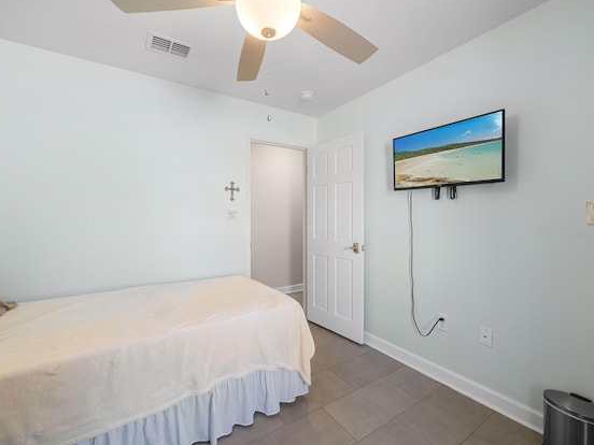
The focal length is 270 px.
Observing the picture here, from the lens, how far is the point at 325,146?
3.03 metres

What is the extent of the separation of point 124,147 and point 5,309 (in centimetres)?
139

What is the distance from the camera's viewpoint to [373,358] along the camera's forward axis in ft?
8.12

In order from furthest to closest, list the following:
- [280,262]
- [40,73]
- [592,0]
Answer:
[280,262]
[40,73]
[592,0]

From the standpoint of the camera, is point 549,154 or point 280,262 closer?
point 549,154

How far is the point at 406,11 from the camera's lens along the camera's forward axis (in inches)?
64.6

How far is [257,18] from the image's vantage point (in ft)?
3.14

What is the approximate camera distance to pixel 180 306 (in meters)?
1.73

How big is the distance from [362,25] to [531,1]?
0.94 metres

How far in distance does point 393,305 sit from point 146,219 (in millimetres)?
2369

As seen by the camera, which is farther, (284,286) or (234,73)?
(284,286)

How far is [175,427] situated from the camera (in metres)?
1.39

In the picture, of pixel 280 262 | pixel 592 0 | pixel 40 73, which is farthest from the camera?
pixel 280 262

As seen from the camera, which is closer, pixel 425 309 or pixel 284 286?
pixel 425 309

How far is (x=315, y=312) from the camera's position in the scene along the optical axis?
3.20 meters

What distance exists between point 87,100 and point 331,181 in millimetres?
2309

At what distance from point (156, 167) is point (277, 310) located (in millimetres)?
1677

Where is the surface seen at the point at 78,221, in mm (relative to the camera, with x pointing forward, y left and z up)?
(2018, 1735, 4)

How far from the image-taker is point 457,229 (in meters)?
2.06

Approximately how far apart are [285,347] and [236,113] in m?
2.30

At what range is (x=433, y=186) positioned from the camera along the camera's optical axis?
2098 mm

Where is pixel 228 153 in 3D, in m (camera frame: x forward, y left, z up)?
(2.74, 0.72, 0.72)

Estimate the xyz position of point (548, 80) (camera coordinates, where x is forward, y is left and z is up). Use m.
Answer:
(1.63, -1.46, 0.83)
